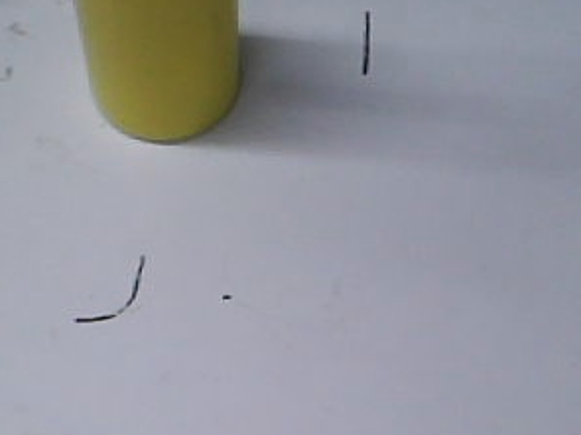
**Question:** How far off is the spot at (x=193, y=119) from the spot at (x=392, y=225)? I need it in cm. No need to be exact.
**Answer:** It's about 9 centimetres.

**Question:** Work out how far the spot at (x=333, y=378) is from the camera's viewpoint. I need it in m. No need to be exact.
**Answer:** It's 0.35 metres away.

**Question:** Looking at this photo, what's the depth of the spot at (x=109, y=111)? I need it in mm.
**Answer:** Close to 394 millimetres.

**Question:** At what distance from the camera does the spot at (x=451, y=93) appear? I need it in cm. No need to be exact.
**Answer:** 42 centimetres, roughly.

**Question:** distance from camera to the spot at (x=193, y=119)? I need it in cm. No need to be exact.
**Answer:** It's roughly 39 centimetres from the lens.

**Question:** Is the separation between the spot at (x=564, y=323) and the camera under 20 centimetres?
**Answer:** No.

